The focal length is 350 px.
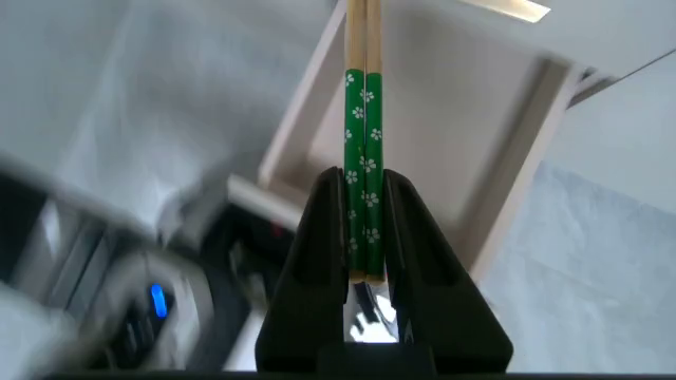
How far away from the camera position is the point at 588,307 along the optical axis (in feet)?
2.878

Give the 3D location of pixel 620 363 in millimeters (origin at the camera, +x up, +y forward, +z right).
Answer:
(-443, 863, 712)

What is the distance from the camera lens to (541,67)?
1.879 ft

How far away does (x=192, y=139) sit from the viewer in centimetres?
107.8

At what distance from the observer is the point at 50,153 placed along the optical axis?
1131 millimetres

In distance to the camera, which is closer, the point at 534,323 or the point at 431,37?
the point at 431,37

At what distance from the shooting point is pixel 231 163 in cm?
105.2

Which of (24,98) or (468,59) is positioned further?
(24,98)

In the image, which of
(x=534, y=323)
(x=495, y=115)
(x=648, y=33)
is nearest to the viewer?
(x=648, y=33)

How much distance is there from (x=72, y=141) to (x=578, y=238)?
1.584 meters

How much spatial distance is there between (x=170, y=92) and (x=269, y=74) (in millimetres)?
335

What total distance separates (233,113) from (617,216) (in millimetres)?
1093

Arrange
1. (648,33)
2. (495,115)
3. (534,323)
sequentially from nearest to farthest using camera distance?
(648,33) < (495,115) < (534,323)

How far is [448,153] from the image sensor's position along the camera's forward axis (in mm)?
612

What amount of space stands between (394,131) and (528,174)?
0.241 metres

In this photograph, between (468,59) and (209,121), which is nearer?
(468,59)

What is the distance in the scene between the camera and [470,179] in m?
0.606

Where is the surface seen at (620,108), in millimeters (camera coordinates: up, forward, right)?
(115, 496, 409)

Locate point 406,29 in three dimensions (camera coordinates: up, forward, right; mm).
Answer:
(284, 617, 123)

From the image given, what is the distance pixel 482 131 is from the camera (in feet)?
1.973

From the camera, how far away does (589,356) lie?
875 mm

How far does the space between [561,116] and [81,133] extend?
4.446ft

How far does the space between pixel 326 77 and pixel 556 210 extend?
72.5 centimetres
